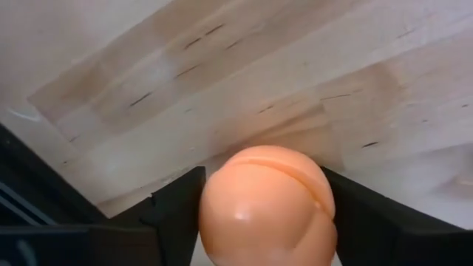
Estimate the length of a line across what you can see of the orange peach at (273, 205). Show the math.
True size ≈ 4.7 cm
Edges: (199, 205), (335, 205)
Apparent size = 335 − 199 = 136 px
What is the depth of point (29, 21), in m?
0.096
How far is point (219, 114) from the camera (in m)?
0.107
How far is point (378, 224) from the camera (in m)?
0.064
